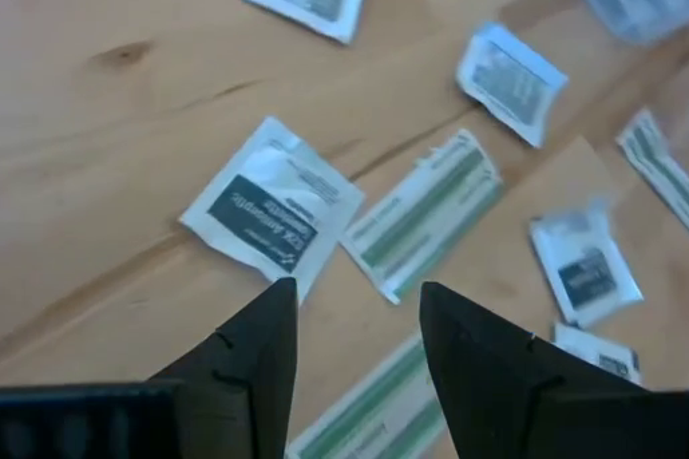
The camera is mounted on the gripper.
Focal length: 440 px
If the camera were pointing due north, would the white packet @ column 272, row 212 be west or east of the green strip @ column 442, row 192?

west

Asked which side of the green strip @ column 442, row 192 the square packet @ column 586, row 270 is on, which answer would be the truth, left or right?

right

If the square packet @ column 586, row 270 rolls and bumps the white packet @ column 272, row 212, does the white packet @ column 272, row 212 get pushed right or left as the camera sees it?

left

